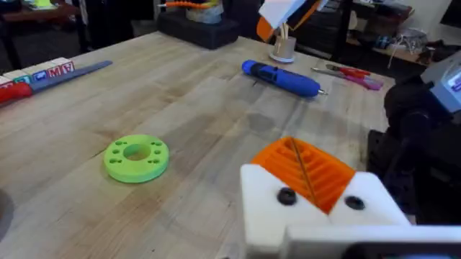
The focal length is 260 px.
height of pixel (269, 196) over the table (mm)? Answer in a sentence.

Its height is 215 millimeters.

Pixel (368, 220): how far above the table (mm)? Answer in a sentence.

It's 219 millimeters up.

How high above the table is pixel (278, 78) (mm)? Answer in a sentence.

It's 26 millimeters up.

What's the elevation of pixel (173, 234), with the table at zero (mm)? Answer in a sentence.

It's 0 millimeters up.

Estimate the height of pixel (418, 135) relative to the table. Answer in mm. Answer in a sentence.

It's 107 millimeters up.

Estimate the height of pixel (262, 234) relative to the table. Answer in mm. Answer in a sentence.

Its height is 217 millimeters.

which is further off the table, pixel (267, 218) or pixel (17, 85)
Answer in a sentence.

Pixel (267, 218) is higher.

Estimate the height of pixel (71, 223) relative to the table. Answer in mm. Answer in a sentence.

Its height is 0 millimeters.

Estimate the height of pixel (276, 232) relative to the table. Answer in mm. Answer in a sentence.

Its height is 218 millimeters.

